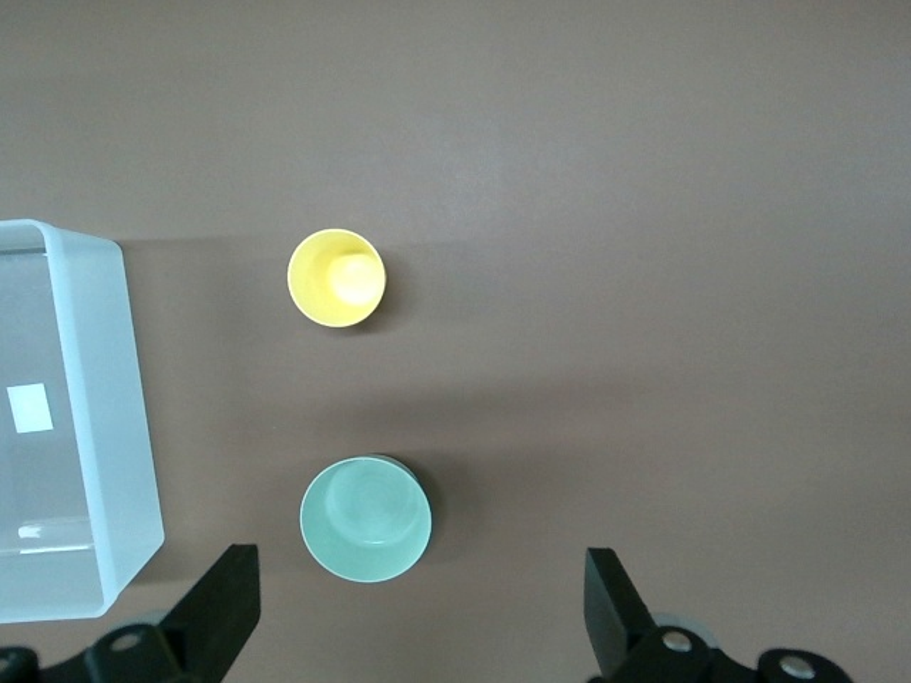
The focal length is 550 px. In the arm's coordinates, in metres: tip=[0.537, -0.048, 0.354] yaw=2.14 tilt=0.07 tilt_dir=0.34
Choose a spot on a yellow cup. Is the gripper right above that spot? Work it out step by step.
Yellow cup: pixel (336, 273)
Spot straight below the gripper: (455, 352)
Error right in the image ≈ -0.107 m
Error up in the image ≈ 0.077 m
Image right, in the arm's axes = (cos(yaw), sin(yaw)) = (cos(2.14), sin(2.14)) = (-0.539, 0.842)
Image up, in the arm's axes = (-sin(yaw), cos(yaw)) = (-0.842, -0.539)
Move = error right × image right + error up × image up = -0.107 × (-0.539, 0.842) + 0.077 × (-0.842, -0.539) = (-0.007, -0.132) m
Target = tip + move = (0.537, -0.048) + (-0.007, -0.132) = (0.530, -0.180) m
Length of the move = √((-0.007)² + (-0.132)²) = 0.132 m
Lined up (within 0.02 m)? 0.132 ≥ 0.02, so no
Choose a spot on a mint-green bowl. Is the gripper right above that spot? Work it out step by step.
Mint-green bowl: pixel (365, 508)
Spot straight below the gripper: (455, 352)
Error right in the image ≈ -0.094 m
Error up in the image ≈ -0.157 m
Image right, in the arm's axes = (cos(yaw), sin(yaw)) = (cos(2.14), sin(2.14)) = (-0.539, 0.842)
Image up, in the arm's axes = (-sin(yaw), cos(yaw)) = (-0.842, -0.539)
Move = error right × image right + error up × image up = -0.094 × (-0.539, 0.842) + (-0.157) × (-0.842, -0.539) = (0.183, 0.005) m
Target = tip + move = (0.537, -0.048) + (0.183, 0.005) = (0.720, -0.043) m
Length of the move = √(0.183² + 0.005²) = 0.183 m
Lined up (within 0.02 m)? 0.183 ≥ 0.02, so no
